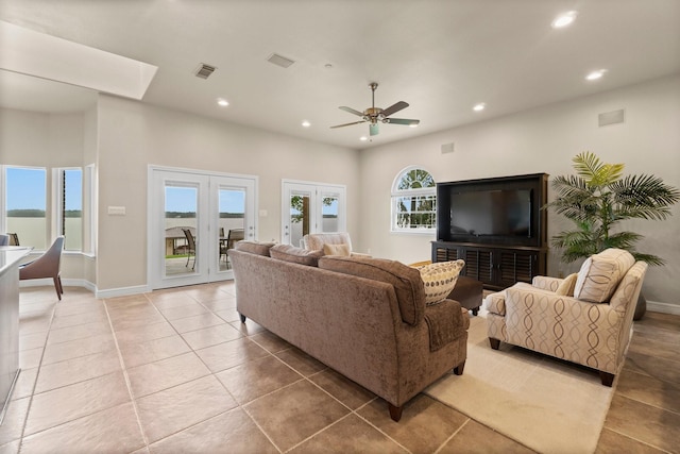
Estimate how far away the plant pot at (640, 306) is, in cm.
362.3
